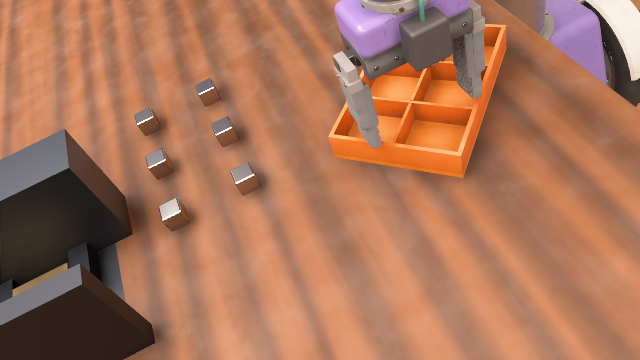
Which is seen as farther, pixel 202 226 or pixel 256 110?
pixel 256 110

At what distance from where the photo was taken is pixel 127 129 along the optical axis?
677mm

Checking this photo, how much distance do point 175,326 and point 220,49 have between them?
39.2 cm

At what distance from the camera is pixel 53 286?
40.2 cm

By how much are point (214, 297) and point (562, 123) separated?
0.358 metres

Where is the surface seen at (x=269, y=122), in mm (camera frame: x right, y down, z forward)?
(-57, -65, 617)

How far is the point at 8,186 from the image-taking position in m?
0.489

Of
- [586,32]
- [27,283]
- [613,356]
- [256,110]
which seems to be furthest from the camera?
[586,32]

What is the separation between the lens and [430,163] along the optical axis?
0.504 meters

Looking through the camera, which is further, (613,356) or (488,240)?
(488,240)

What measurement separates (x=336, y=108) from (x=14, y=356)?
37.8 centimetres

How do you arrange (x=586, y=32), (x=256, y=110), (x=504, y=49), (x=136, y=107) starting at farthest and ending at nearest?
1. (x=586, y=32)
2. (x=136, y=107)
3. (x=256, y=110)
4. (x=504, y=49)

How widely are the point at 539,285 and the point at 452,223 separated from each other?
0.287 ft

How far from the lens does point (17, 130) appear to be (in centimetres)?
73.9

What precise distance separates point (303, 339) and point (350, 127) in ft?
0.744

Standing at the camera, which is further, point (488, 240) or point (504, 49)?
point (504, 49)

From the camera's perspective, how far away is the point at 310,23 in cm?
71.4

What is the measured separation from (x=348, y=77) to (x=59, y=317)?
0.287 metres

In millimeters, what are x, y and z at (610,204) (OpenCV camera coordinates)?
(237, 20, 447)

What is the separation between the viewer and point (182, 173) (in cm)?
60.2

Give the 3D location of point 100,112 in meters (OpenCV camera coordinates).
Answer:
(-0.286, -0.088, 0.714)

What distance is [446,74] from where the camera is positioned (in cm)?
57.1

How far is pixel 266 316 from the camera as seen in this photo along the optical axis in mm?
466
